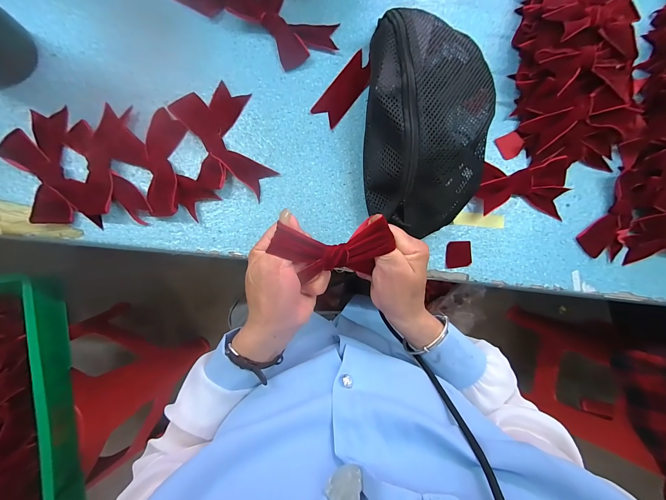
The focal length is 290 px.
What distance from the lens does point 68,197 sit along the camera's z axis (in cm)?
33.1

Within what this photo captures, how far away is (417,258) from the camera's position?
27.1 cm

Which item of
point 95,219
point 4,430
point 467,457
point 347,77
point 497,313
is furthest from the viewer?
point 497,313

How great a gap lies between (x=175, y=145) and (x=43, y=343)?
434 mm

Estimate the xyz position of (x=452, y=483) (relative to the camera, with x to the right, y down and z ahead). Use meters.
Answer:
(0.081, 0.159, 0.194)

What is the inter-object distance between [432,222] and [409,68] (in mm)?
168

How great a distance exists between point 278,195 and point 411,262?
7.42 inches

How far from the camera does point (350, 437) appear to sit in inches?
8.73

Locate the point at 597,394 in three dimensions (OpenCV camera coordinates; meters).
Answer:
(0.913, 0.497, 0.983)

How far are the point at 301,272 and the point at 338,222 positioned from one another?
121 millimetres

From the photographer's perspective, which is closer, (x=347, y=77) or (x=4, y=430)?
(x=347, y=77)

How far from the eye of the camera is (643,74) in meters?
0.420

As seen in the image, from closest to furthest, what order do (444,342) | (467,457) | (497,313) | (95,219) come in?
(467,457) → (444,342) → (95,219) → (497,313)

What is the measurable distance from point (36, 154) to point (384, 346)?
1.545 ft

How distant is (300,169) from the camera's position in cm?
36.8

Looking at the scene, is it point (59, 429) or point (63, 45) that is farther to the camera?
point (59, 429)

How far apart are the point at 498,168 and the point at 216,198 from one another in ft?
1.229

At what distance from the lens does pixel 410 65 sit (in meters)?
0.302

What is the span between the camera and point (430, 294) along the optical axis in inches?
38.44

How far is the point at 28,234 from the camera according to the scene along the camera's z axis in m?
0.335

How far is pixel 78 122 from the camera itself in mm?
347

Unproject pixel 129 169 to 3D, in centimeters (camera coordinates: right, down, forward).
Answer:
(-25.0, -9.8, 35.0)

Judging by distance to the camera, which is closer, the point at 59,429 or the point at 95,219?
the point at 95,219
